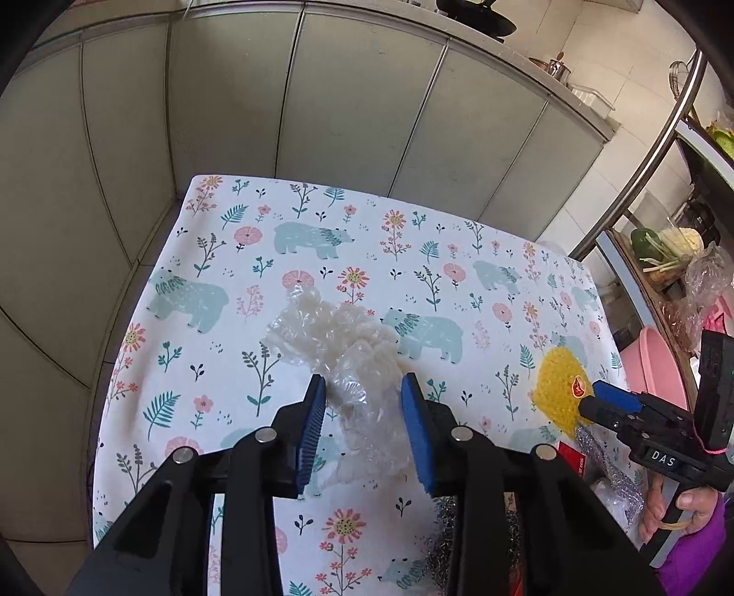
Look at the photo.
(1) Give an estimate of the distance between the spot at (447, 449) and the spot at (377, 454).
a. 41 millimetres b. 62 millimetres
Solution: b. 62 millimetres
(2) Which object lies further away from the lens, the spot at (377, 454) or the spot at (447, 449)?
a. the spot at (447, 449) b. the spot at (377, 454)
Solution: b. the spot at (377, 454)
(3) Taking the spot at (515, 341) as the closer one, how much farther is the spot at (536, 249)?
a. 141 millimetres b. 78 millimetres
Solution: b. 78 millimetres
